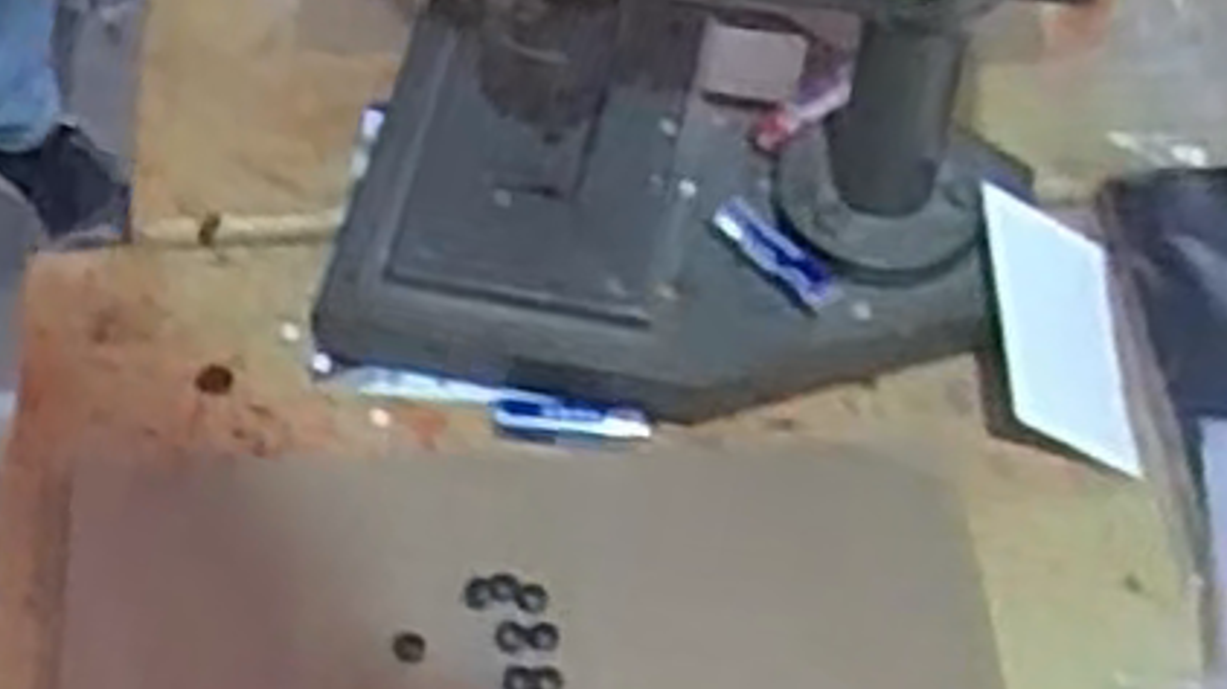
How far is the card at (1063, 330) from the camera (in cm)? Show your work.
Edges: (985, 184), (1140, 477)
Real size ≈ 10.6 cm
Size in pixels = √((1140 - 985)² + (477 - 184)²) = 331 px
Focal length ≈ 2050 px
Depth = focal length · real size / size in pixels = 2050 · 10.6 / 331 = 65.6 cm
